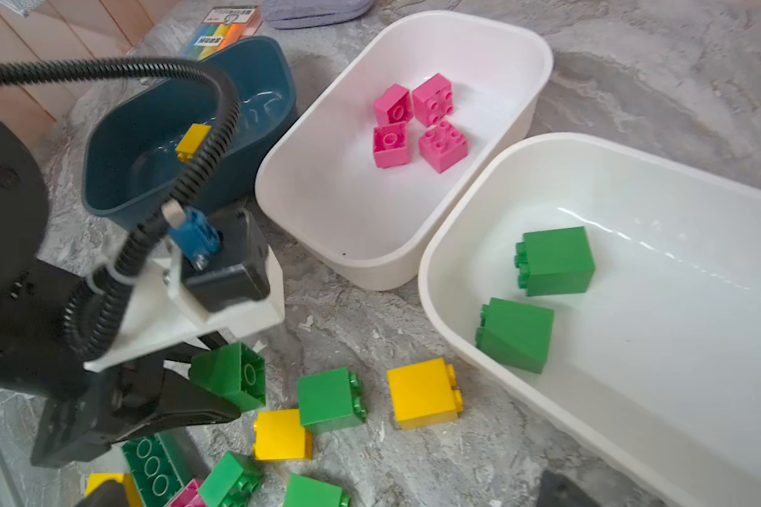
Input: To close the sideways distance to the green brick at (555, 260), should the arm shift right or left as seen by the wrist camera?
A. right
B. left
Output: A.
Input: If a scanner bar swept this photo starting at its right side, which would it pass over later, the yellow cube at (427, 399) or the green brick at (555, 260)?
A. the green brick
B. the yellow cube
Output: B.
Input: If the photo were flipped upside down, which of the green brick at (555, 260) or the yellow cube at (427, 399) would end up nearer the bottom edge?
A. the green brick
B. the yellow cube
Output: A.
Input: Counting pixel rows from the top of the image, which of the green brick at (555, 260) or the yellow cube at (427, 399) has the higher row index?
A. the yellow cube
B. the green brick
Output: A.
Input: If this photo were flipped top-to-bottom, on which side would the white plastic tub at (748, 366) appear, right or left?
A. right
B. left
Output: A.
